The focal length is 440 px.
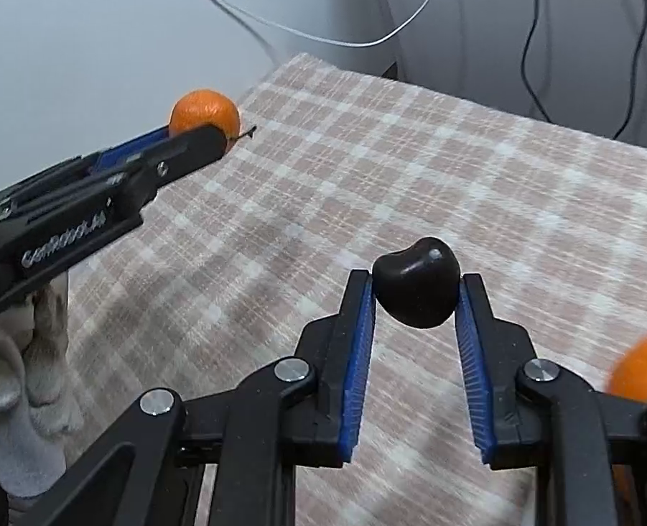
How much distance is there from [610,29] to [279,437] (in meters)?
0.46

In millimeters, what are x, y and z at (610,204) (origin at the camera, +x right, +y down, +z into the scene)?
(170, -29, 223)

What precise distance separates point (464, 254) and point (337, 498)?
0.15m

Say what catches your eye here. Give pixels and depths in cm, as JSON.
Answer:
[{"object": "checked tablecloth", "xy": [550, 210], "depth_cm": 23.8}, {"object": "dark cherry", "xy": [414, 282], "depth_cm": 11.4}]

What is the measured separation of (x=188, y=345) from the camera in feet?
0.93

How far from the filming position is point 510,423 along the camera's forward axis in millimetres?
71

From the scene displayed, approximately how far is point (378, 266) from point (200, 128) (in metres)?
0.12

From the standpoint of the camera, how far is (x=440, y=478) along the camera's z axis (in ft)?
0.63

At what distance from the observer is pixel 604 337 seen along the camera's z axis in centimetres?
19.1

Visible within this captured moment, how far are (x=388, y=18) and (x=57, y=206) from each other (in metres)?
0.52

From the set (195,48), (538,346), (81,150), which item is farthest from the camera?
(195,48)

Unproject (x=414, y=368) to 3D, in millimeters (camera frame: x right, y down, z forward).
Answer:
(45, 56, 225)

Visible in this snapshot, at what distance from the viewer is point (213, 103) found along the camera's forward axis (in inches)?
8.00

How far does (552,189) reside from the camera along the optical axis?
0.24m

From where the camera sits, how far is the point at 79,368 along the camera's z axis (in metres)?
0.31

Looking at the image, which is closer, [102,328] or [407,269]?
[407,269]

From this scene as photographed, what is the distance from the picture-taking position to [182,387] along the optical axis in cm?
26.8

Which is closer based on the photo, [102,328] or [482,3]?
[102,328]
